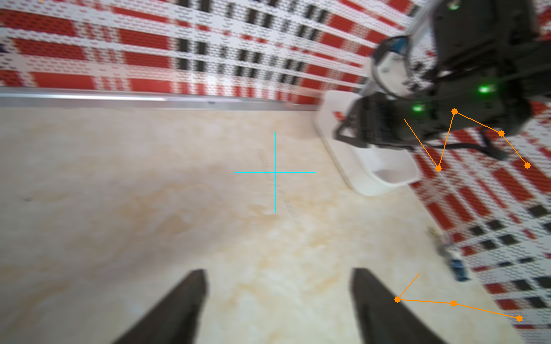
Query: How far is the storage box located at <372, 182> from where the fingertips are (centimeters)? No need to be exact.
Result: 33 cm away.
